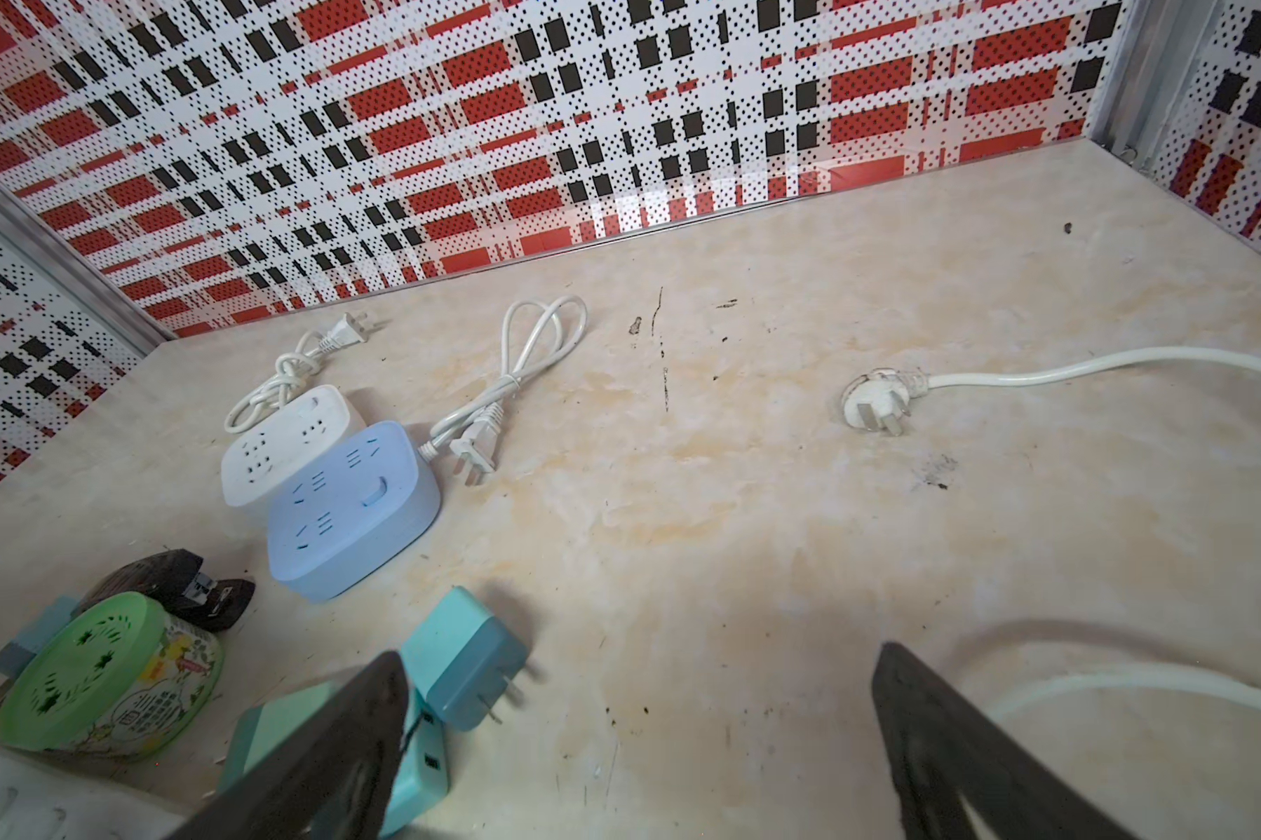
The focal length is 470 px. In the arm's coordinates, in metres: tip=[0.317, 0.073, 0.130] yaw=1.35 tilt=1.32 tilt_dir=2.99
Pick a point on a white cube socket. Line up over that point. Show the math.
White cube socket: pixel (319, 418)
Spot straight below the gripper: (715, 809)
Error right in the picture ≈ -0.274 m
Error up in the picture ≈ 0.236 m
Picture right, in the arm's axes = (cos(yaw), sin(yaw)) = (cos(1.35), sin(1.35)) = (0.219, 0.976)
Picture up, in the arm's axes = (-sin(yaw), cos(yaw)) = (-0.976, 0.219)
Move = error right × picture right + error up × picture up = -0.274 × (0.219, 0.976) + 0.236 × (-0.976, 0.219) = (-0.290, -0.216) m
New position = tip + move = (0.317, 0.073) + (-0.290, -0.216) = (0.027, -0.143) m
Length of the move = √((-0.290)² + (-0.216)²) = 0.362 m
Already lined up (within 0.02 m)? 0.362 ≥ 0.02, so no
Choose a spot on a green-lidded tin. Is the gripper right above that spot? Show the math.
Green-lidded tin: pixel (113, 688)
Spot straight below the gripper: (715, 809)
Error right in the picture ≈ -0.273 m
Error up in the picture ≈ 0.049 m
Picture right, in the arm's axes = (cos(yaw), sin(yaw)) = (cos(1.35), sin(1.35)) = (0.219, 0.976)
Picture up, in the arm's axes = (-sin(yaw), cos(yaw)) = (-0.976, 0.219)
Move = error right × picture right + error up × picture up = -0.273 × (0.219, 0.976) + 0.049 × (-0.976, 0.219) = (-0.108, -0.256) m
New position = tip + move = (0.317, 0.073) + (-0.108, -0.256) = (0.209, -0.183) m
Length of the move = √((-0.108)² + (-0.256)²) = 0.278 m
Lined up (within 0.02 m)? 0.278 ≥ 0.02, so no
